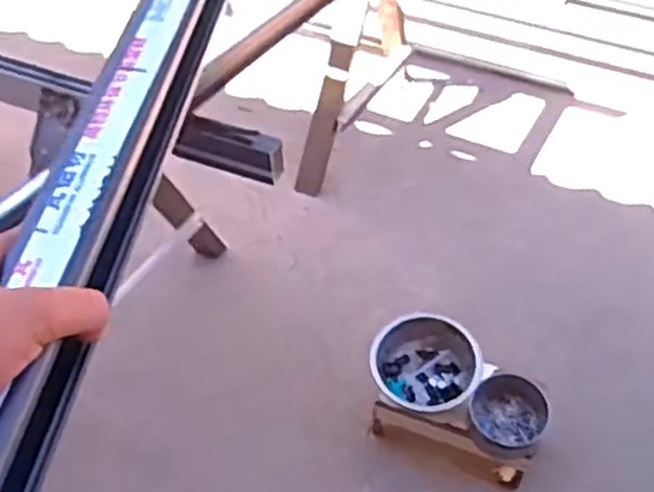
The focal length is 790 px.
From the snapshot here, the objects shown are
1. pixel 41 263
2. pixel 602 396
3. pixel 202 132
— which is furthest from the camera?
pixel 602 396

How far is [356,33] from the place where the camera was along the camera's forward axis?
2.773 metres

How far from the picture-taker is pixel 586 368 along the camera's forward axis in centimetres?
207.8

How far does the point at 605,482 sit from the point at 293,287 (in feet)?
3.583

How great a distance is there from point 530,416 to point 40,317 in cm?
151.7

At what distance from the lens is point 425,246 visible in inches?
104.43

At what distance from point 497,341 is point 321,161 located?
887 mm

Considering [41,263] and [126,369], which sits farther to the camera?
[126,369]

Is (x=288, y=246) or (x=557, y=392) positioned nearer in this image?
(x=557, y=392)

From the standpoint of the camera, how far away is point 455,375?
1.802 metres

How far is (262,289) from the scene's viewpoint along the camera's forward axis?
2.478m

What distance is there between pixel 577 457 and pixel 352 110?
1512 mm

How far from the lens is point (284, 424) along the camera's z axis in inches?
82.24

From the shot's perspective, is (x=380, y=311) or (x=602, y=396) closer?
(x=602, y=396)

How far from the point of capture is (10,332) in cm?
36.5

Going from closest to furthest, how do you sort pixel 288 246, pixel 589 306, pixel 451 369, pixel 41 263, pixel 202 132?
pixel 41 263 → pixel 202 132 → pixel 451 369 → pixel 589 306 → pixel 288 246

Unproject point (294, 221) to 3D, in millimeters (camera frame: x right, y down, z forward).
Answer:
(-108, -83, 2697)

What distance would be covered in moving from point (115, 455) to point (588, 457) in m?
1.187

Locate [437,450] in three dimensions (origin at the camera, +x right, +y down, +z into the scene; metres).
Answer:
(0.279, 0.515, 1.964)

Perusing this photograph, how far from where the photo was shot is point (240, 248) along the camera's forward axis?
2567mm

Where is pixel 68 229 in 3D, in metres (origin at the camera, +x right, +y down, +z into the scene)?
(-0.138, -0.009, 0.434)

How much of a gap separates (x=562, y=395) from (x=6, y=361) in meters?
1.857

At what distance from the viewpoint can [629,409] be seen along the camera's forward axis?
1.984m
